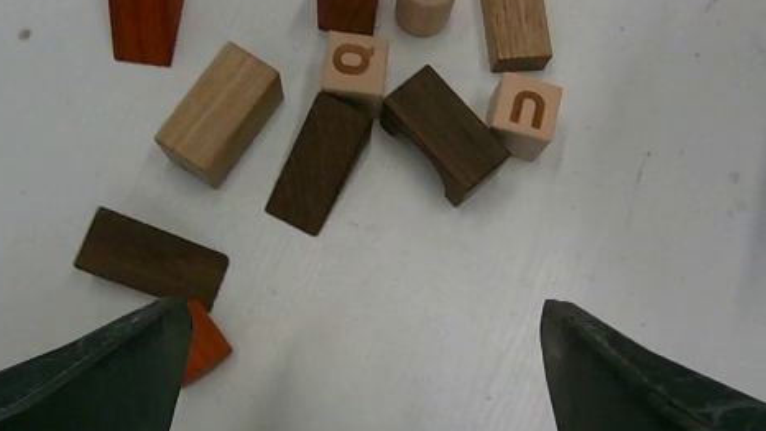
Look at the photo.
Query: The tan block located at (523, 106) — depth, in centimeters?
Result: 30.9 cm.
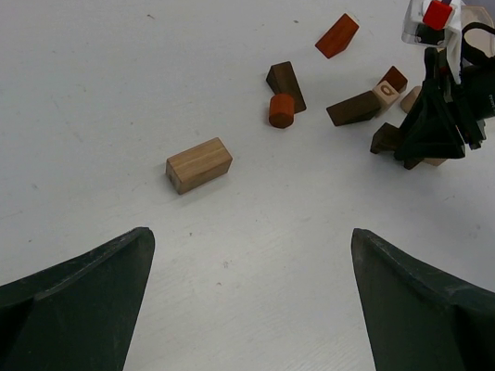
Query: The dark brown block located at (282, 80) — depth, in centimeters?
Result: 44.9 cm.
